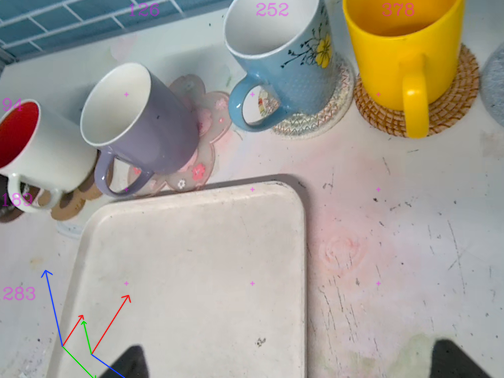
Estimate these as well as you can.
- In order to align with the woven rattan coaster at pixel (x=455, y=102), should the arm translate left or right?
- Right
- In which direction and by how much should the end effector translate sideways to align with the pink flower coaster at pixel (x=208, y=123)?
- Left by 0.085 meters
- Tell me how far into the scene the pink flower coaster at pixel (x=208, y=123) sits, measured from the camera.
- About 0.398 meters
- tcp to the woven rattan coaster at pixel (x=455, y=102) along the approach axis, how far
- About 0.221 meters
